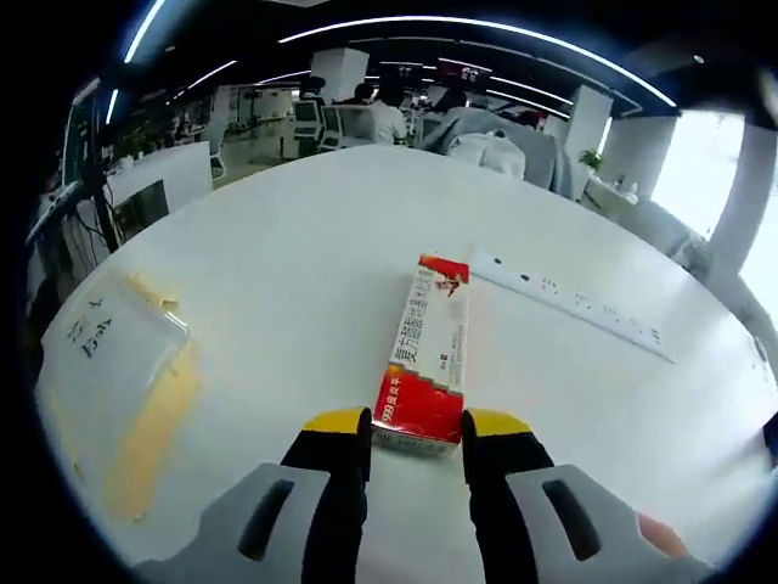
[request] Distance of the red-and-white box from the lens in m?
[reply] 0.108 m.
[request] Let's figure out how wide the red-and-white box is. Measure in m.
[reply] 0.037 m.
